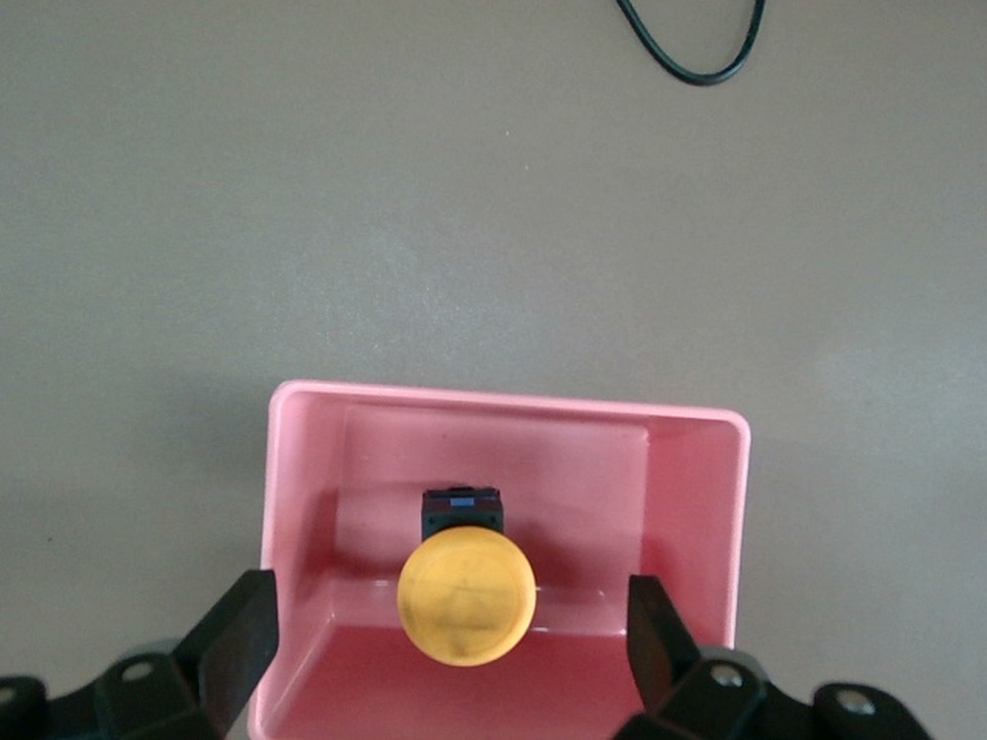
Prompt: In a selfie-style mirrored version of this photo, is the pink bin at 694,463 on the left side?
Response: yes

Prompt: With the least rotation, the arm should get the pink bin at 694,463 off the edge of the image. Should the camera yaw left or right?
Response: left

